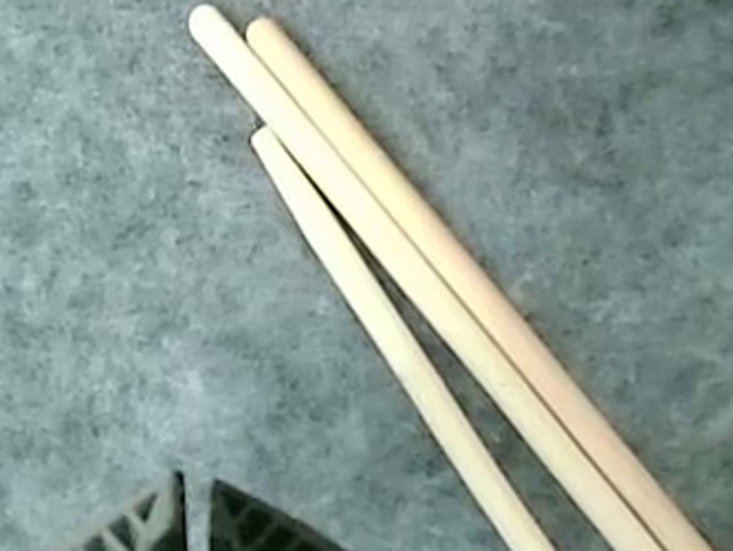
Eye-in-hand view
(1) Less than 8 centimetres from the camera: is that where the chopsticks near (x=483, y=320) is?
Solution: No
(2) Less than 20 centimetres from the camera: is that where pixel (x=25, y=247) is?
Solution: Yes
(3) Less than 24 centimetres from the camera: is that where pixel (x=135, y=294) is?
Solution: Yes
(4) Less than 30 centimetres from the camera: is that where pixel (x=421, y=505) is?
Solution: Yes
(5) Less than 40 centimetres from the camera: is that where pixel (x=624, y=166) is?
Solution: Yes
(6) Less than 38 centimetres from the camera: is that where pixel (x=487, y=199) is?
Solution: Yes
